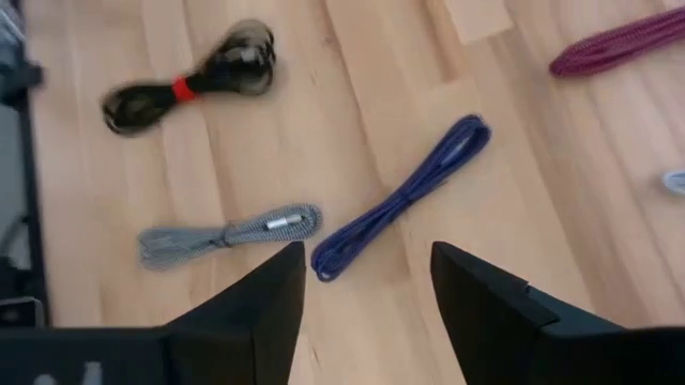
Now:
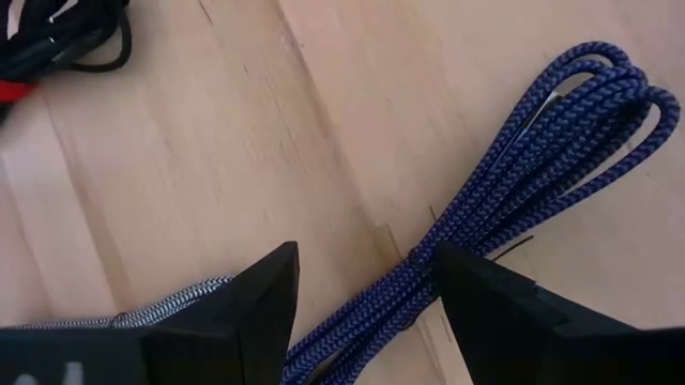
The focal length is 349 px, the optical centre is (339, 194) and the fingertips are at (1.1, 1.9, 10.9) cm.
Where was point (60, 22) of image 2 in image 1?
[235, 69]
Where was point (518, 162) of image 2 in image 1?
[438, 153]
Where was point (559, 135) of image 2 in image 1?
[453, 142]
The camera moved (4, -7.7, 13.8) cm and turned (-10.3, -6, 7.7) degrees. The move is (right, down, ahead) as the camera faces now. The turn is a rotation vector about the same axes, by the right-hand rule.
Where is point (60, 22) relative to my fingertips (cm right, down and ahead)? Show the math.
In image 1: (235, 69)
Lens distortion: small
Corrected for the turn = (235, 69) rotated by (10.3, 6, -7.7) degrees = (246, 12)
Disparity in x = 246 − 60 = 186 px
Pixels from centre = 246 − 339 = -93 px
Depth = (focal length × move right − pixels from centre × move ahead) / disparity = (349 × 4 − (-93) × 13.8) / 186 = (1396 − (-1283.4)) / 186 = 2679.4 / 186 = 14.4 cm
Right of the camera = (x − centre x) × depth / focal length = (60 − 339) × 14.4 / 349 = -11.5 cm
Down from the camera = (y − centre y) × depth / focal length = (22 − 194) × 14.4 / 349 = -7.1 cm
From the fingertips = (right, down, depth) − fingertips = (-11.5, -7.1, 14.4) − (1.1, 1.9, 10.9) = (-12.6, -9.0, 3.5) cm
If I closed now, would that point be between the fingertips? no
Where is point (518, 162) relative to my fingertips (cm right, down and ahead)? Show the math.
In image 1: (438, 153)
Lens distortion: small
Corrected for the turn = (438, 153) rotated by (10.3, 6, -7.7) degrees = (473, 68)
Disparity in y = 68 − 162 = -94 px
Pixels from centre = 68 − 194 = -126 px
Depth = (focal length × move down − pixels from centre × move ahead) / disparity = (349 × (-7.7) − (-126) × 13.8) / (-94) = (-2687.3 − (-1738.8)) / (-94) = -948.5 / (-94) = 10.1 cm
Right of the camera = (x − centre x) × depth / focal length = (518 − 339) × 10.1 / 349 = 5.2 cm
Down from the camera = (y − centre y) × depth / focal length = (162 − 194) × 10.1 / 349 = -0.9 cm
From the fingertips = (right, down, depth) − fingertips = (5.2, -0.9, 10.1) − (1.1, 1.9, 10.9) = (4.1, -2.8, -0.8) cm
If I closed now, would that point be between the fingertips? no
